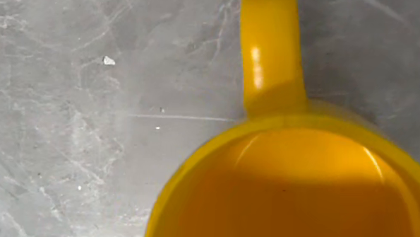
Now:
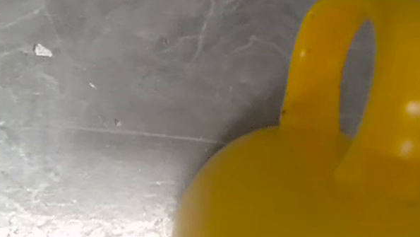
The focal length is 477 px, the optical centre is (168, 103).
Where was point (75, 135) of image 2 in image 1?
[132, 121]
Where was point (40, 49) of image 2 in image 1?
[107, 59]
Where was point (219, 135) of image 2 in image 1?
[236, 115]
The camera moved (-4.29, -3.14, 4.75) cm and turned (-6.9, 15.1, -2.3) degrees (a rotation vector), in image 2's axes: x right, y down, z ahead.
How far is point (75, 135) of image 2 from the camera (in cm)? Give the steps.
Same point in image 1: (132, 121)
Lens distortion: small
With the camera's turn undone = (132, 121) rotated by (6.9, -15.1, 2.3) degrees = (0, 58)
Parallax in y = 58 - 135 = -77 px
Pixels from centre = 58 - 103 = -45 px
Depth = (focal length · move down - pixels from centre · move ahead) / parallax = (477 · (-3.14) - (-45) · 4.75) / (-77) = (-1497.78 - (-213.75)) / (-77) = -1284.03 / (-77) = 16.7 cm
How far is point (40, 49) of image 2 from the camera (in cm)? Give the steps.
Same point in image 1: (107, 59)
Lens distortion: small
With the camera's turn undone = (107, 59) rotated by (6.9, -15.1, 2.3) degrees = (-28, -11)
Parallax in x = -28 - 40 = -68 px
Pixels from centre = -28 - 168 = -196 px
Depth = (focal length · move right - pixels from centre · move ahead) / parallax = (477 · (-4.29) - (-196) · 4.75) / (-68) = (-2046.33 - (-931)) / (-68) = -1115.33 / (-68) = 16.4 cm
